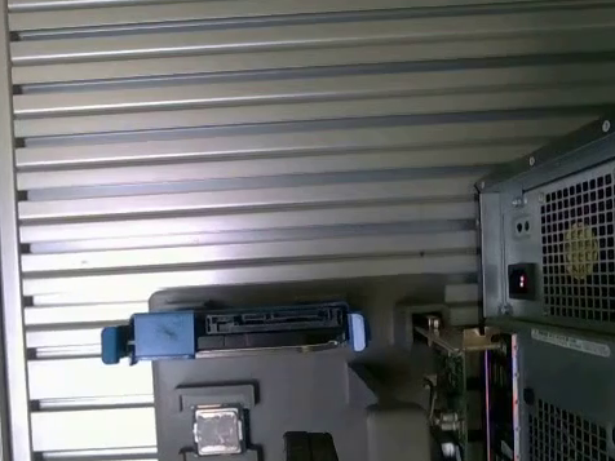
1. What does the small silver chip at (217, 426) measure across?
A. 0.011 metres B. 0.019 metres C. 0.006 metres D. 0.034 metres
D
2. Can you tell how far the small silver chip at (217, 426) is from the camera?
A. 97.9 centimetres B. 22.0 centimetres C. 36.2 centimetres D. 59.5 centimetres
C
